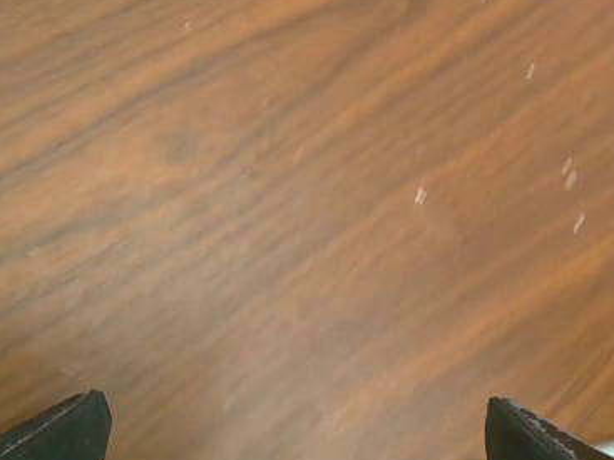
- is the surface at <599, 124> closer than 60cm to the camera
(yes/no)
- yes
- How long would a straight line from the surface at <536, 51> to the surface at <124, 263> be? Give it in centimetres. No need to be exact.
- 20cm
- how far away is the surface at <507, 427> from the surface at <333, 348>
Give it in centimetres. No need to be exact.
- 11cm
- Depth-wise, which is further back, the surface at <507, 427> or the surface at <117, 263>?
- the surface at <117, 263>
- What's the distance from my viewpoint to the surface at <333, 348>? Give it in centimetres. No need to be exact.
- 23cm
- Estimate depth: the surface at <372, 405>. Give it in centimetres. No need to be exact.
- 23cm
